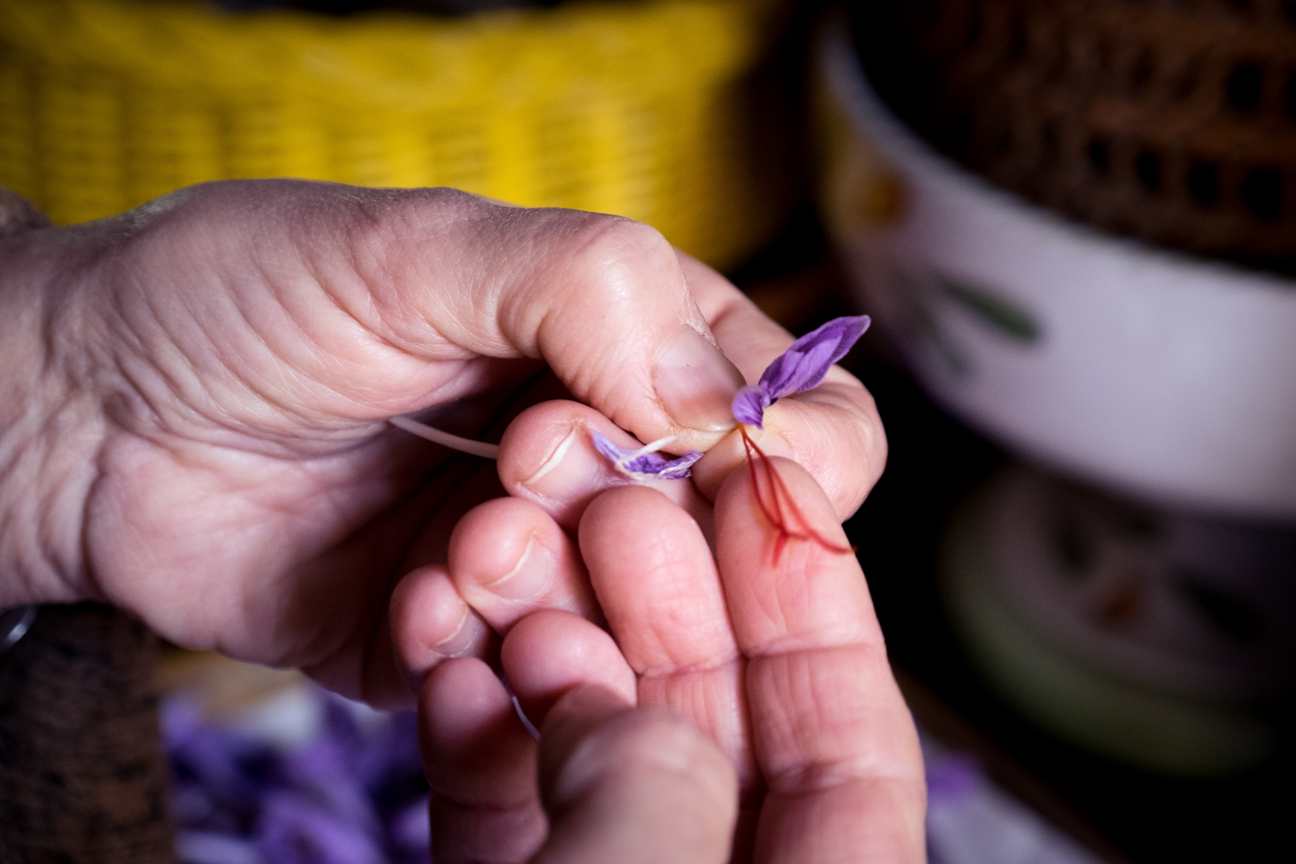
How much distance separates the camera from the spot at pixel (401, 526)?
0.246 meters
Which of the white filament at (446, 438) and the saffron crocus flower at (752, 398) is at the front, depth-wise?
the saffron crocus flower
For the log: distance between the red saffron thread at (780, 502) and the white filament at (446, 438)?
0.058 meters
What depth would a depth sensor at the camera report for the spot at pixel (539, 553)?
0.196 meters
